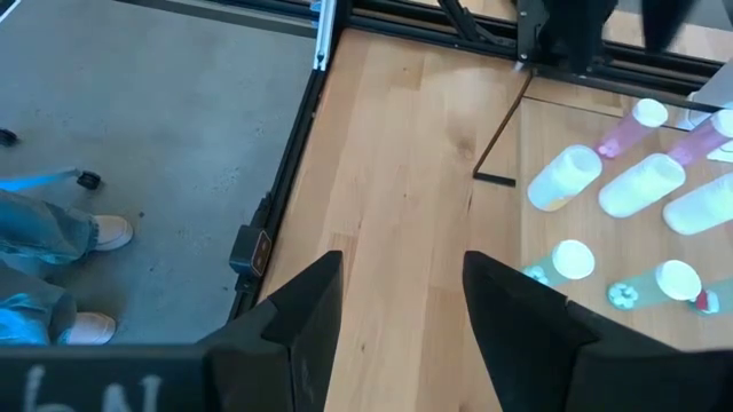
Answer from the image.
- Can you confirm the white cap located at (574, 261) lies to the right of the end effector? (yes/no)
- yes
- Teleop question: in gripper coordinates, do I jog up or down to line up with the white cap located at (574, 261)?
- down
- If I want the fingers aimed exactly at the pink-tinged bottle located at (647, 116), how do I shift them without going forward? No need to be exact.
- right: 9 inches, up: 1 inch
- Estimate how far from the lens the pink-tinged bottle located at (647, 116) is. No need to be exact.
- 12 inches
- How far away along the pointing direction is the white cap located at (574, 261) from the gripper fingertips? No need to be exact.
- 5 inches
